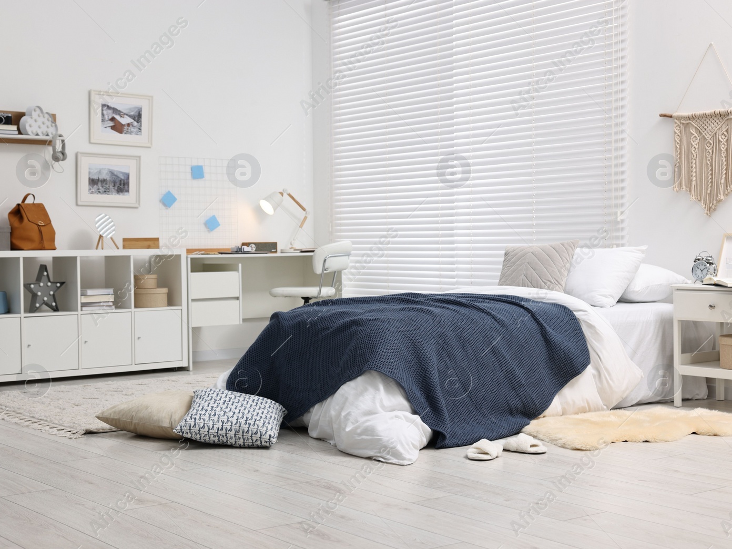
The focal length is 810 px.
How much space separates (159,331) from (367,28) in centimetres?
288

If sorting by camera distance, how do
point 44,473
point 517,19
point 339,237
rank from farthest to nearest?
point 339,237, point 517,19, point 44,473

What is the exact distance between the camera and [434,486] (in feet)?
8.61

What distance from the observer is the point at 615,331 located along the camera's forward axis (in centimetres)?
399

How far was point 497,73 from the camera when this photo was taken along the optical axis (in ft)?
17.8

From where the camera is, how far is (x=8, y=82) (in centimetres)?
523

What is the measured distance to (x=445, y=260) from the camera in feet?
19.1

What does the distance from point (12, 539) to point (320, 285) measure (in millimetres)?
3463

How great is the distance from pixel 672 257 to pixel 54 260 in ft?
12.5

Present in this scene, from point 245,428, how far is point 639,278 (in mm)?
2323

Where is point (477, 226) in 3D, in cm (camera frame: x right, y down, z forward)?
(76, -33, 557)

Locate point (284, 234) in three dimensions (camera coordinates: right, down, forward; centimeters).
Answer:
(-66, -32, 656)

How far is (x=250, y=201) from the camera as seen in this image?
6367 millimetres

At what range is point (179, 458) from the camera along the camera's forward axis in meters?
3.05

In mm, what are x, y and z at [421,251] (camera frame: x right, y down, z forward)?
(408, -172, 6010)

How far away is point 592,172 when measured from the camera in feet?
16.1

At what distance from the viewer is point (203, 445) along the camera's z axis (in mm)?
3296

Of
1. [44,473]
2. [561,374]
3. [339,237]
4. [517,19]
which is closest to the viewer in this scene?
[44,473]

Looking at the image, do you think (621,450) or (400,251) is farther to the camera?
(400,251)

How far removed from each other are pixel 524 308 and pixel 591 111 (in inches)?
69.4

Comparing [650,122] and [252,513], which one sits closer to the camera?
[252,513]

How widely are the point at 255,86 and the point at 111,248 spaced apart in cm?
184

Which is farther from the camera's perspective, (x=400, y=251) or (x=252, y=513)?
(x=400, y=251)
